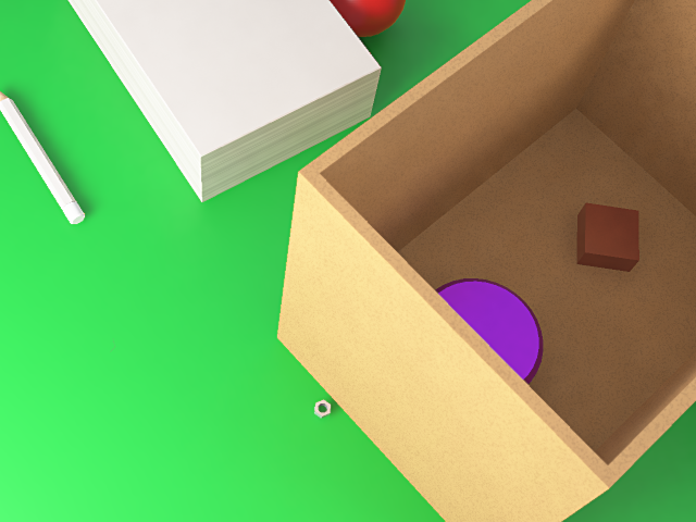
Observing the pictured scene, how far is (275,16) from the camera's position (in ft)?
2.395

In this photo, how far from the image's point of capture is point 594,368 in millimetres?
709

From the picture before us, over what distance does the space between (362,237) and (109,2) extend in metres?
0.332

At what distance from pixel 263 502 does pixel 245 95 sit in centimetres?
26.5

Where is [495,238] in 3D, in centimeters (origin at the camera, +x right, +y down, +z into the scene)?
(10.4, -1.6, 74.3)

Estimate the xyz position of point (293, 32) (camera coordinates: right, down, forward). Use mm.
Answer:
(-38, -158, 726)

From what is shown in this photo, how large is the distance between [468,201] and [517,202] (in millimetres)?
36

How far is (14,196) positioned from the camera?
28.36 inches

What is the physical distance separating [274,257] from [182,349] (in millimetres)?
91

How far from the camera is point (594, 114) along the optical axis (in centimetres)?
78.6

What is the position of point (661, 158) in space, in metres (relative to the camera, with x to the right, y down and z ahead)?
(0.225, -0.074, 0.758)

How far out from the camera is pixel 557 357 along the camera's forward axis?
0.710m

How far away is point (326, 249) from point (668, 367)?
302 millimetres

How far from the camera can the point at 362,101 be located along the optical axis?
74.9cm

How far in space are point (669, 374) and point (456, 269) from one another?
0.159 m

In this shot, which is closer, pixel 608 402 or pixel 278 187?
pixel 608 402

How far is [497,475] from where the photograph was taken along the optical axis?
0.541 metres

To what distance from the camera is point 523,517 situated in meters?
0.549

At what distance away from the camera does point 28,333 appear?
680mm
